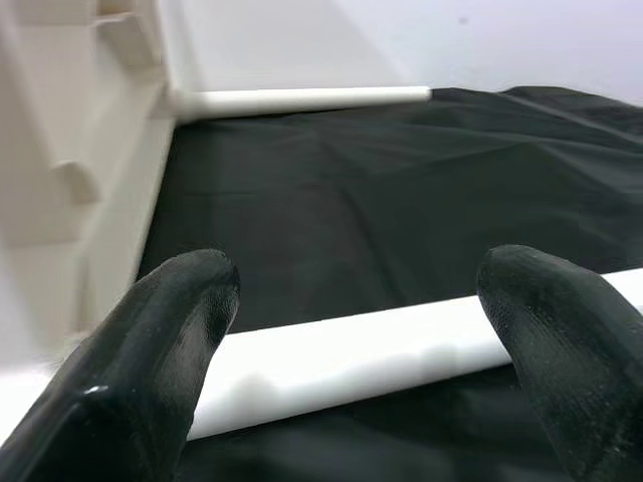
Depth comparison of pixel (565, 215) and pixel (419, 465): the farther is pixel (565, 215).
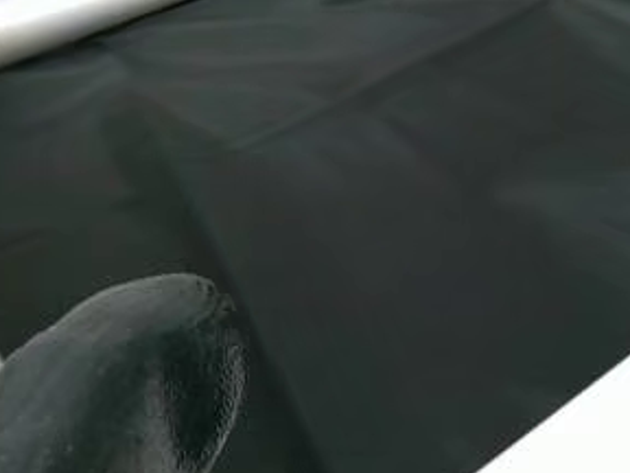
Depth comparison of pixel (359, 432) and pixel (427, 68): the farther is pixel (427, 68).
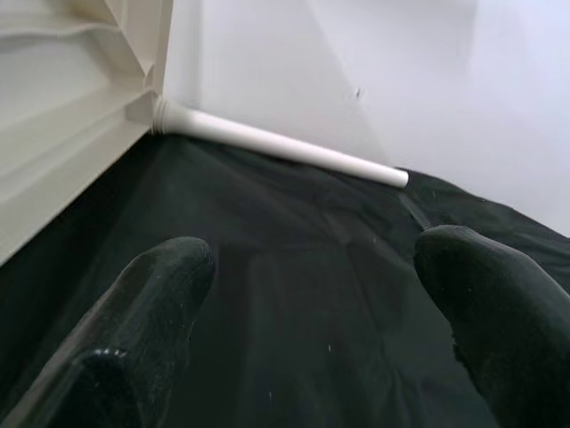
Depth comparison of pixel (285, 86) and pixel (292, 300): the farther is pixel (285, 86).
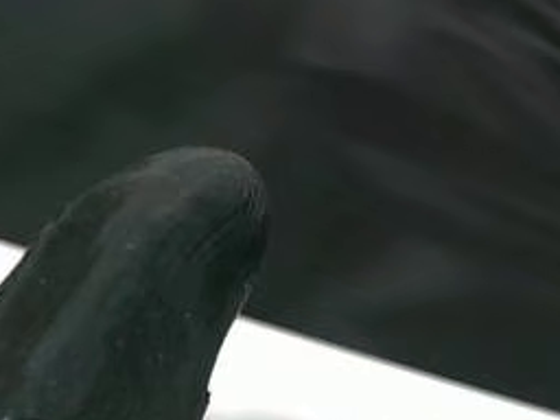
Depth comparison of pixel (224, 267) and pixel (42, 412): the farther is pixel (224, 267).
